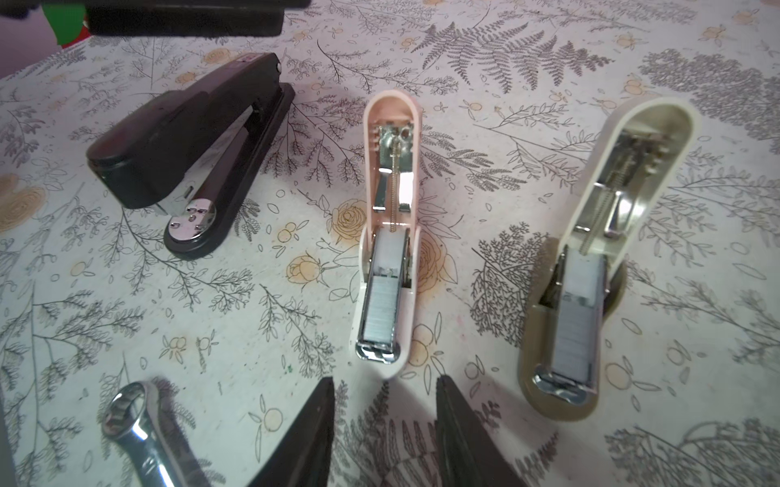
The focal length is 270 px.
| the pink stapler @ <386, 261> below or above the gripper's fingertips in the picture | above |
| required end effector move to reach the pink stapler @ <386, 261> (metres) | right by 0.002 / up by 0.022 / forward by 0.045 |
